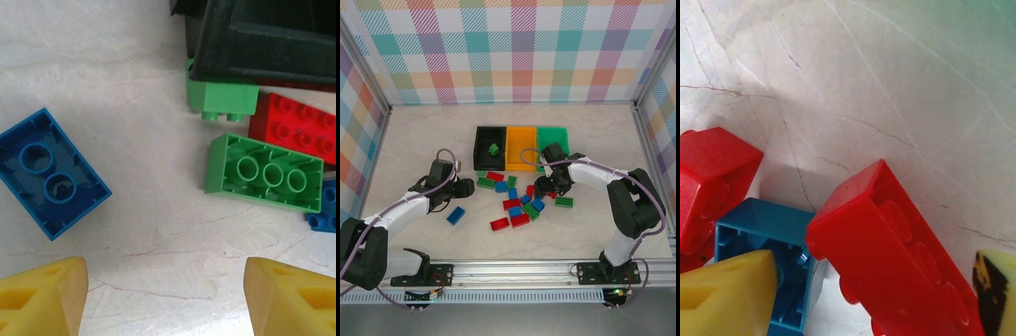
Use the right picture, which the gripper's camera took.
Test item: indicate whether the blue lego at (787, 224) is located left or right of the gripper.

left

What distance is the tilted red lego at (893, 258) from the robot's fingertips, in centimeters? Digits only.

2.4

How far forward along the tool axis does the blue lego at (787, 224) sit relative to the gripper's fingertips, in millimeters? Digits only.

10

